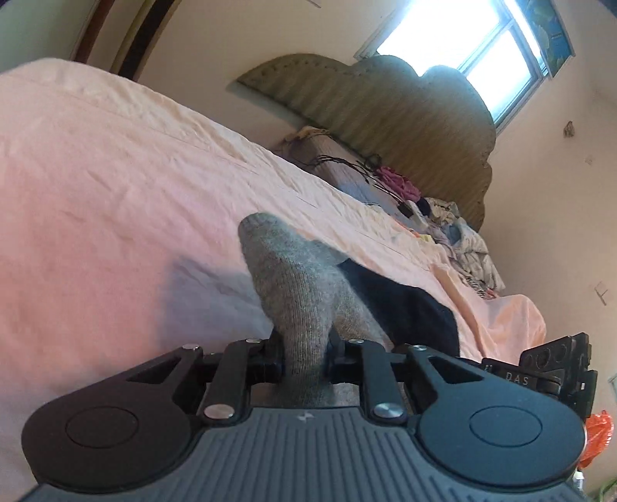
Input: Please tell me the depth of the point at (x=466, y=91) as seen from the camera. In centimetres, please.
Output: 122.7 centimetres
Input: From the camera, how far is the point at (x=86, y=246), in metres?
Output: 0.175 metres
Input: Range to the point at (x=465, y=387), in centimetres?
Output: 6.3 centimetres
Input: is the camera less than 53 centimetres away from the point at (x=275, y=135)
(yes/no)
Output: no
